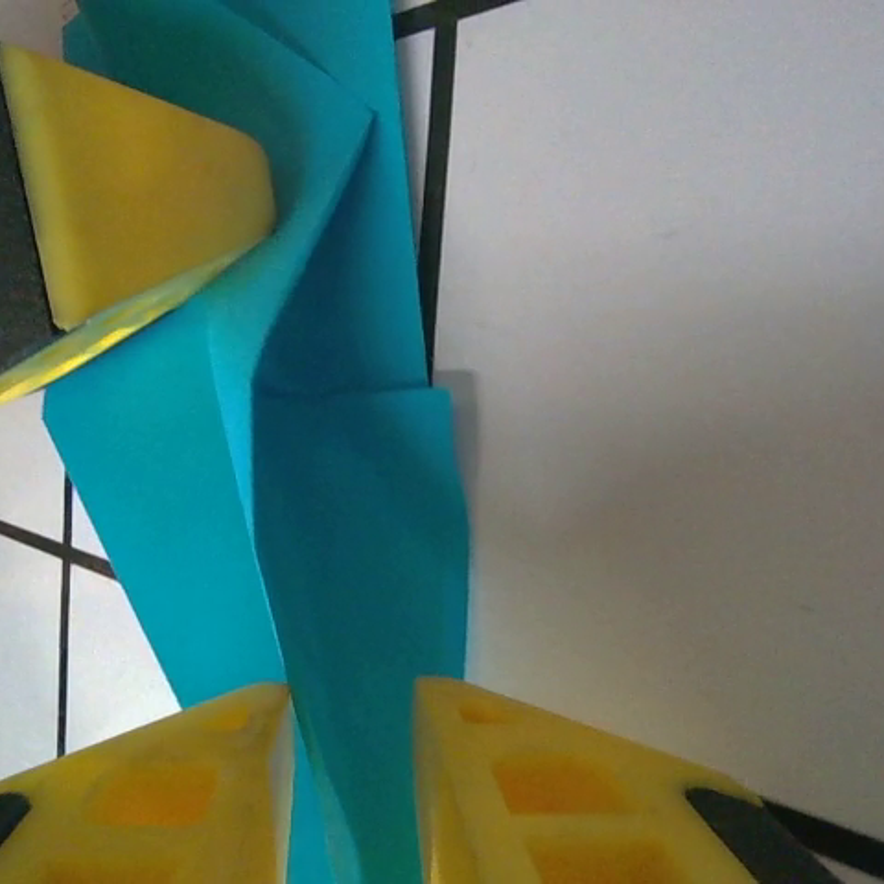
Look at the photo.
In the end effector's frame, what displacement reaches the folded teal strip @ (354, 535)? Use a full sentence.
Answer:
The displacement from the fingertips to the folded teal strip @ (354, 535) in the end-effector frame is 1 millimetre right, 10 millimetres up and 28 millimetres forward.
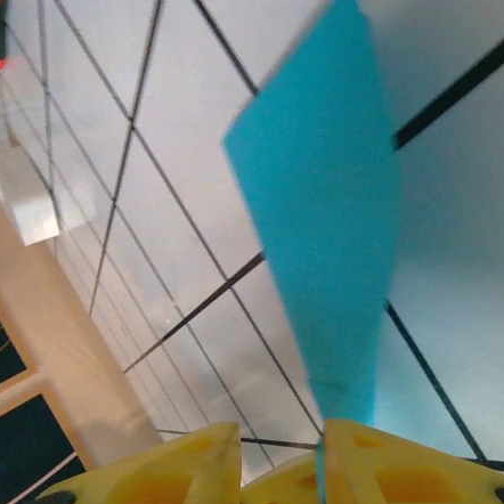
In the end effector's frame, what displacement reaches the paper @ (328, 228)? Use a full sentence.
Answer:
The displacement from the fingertips to the paper @ (328, 228) in the end-effector frame is 17 millimetres right, 19 millimetres up and 76 millimetres forward.
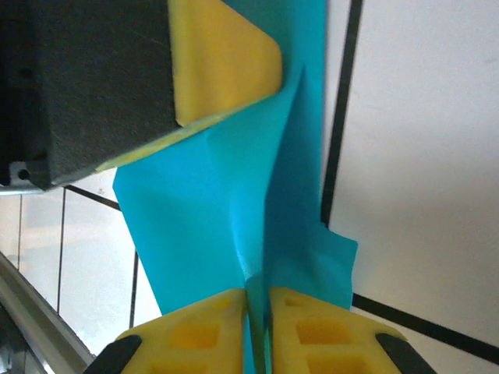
In the end effector's frame, what displacement reaches the paper @ (226, 210)? Use a full sentence.
Answer:
The displacement from the fingertips to the paper @ (226, 210) in the end-effector frame is 11 millimetres left, 13 millimetres up and 34 millimetres forward.
